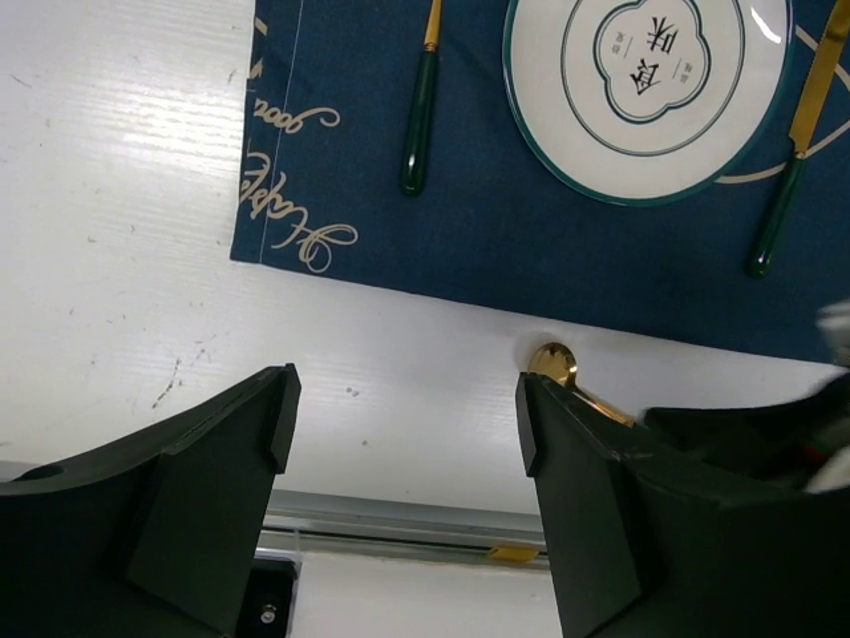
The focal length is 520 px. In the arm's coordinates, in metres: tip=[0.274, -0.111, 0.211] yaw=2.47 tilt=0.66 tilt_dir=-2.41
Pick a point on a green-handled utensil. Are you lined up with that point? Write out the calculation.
Green-handled utensil: pixel (830, 47)
Spot straight below the gripper: (377, 279)
Error right in the image: about 0.290 m
Error up in the image: about 0.149 m
Image right, in the arm's axes = (cos(yaw), sin(yaw)) = (cos(2.47), sin(2.47)) = (-0.783, 0.622)
Image up, in the arm's axes = (-sin(yaw), cos(yaw)) = (-0.622, -0.783)
Move = error right * image right + error up * image up = 0.290 * (-0.783, 0.622) + 0.149 * (-0.622, -0.783) = (-0.320, 0.064) m
New position = tip + move = (0.274, -0.111) + (-0.320, 0.064) = (-0.046, -0.047) m
Distance to move = sqrt((-0.320)^2 + 0.064^2) = 0.326 m
Lined up (within 0.02 m)? 0.326 >= 0.02, so no
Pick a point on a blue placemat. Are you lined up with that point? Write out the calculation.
Blue placemat: pixel (497, 235)
Spot straight below the gripper: (377, 279)
Error right in the image: about 0.078 m
Error up in the image: about 0.029 m
Image right, in the arm's axes = (cos(yaw), sin(yaw)) = (cos(2.47), sin(2.47)) = (-0.783, 0.622)
Image up, in the arm's axes = (-sin(yaw), cos(yaw)) = (-0.622, -0.783)
Move = error right * image right + error up * image up = 0.078 * (-0.783, 0.622) + 0.029 * (-0.622, -0.783) = (-0.079, 0.026) m
New position = tip + move = (0.274, -0.111) + (-0.079, 0.026) = (0.195, -0.085) m
Distance to move = sqrt((-0.079)^2 + 0.026^2) = 0.083 m
Lined up (within 0.02 m)? 0.083 >= 0.02, so no
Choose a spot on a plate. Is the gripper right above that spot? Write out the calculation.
Plate: pixel (639, 99)
Spot straight below the gripper: (377, 279)
Error right in the image: about 0.165 m
Error up in the image: about 0.114 m
Image right, in the arm's axes = (cos(yaw), sin(yaw)) = (cos(2.47), sin(2.47)) = (-0.783, 0.622)
Image up, in the arm's axes = (-sin(yaw), cos(yaw)) = (-0.622, -0.783)
Move = error right * image right + error up * image up = 0.165 * (-0.783, 0.622) + 0.114 * (-0.622, -0.783) = (-0.200, 0.013) m
New position = tip + move = (0.274, -0.111) + (-0.200, 0.013) = (0.074, -0.098) m
Distance to move = sqrt((-0.200)^2 + 0.013^2) = 0.200 m
Lined up (within 0.02 m)? 0.200 >= 0.02, so no
